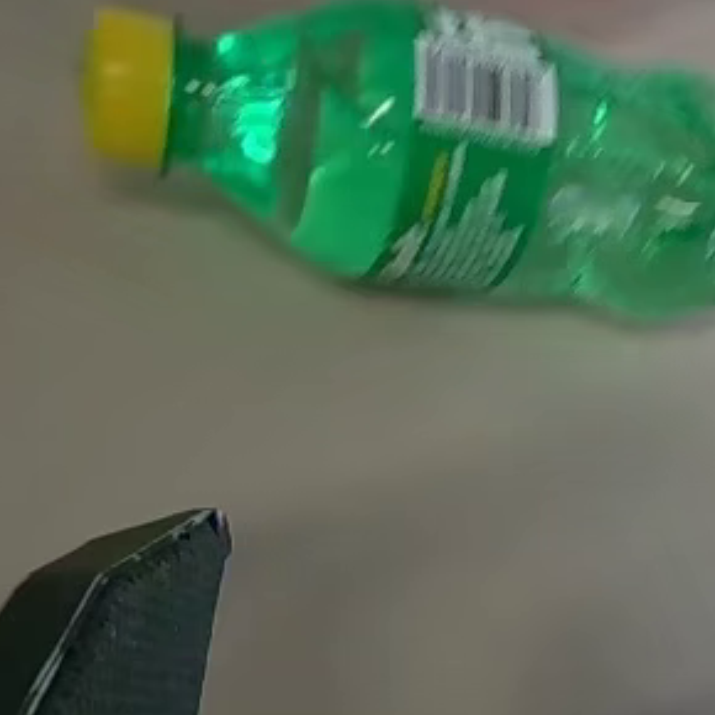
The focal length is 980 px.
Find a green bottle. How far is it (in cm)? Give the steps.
Position in the image: (462, 156)
Endpoints: (397, 289), (469, 12)
Size in the image = √((469 − 397)² + (289 − 12)²) = 286 px
Physical size ≈ 6.0 cm
Depth = focal length × physical size / size in the image = 980 × 6.0 / 286 = 20.6 cm
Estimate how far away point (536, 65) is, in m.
0.208
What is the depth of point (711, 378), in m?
0.262
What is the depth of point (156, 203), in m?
0.220
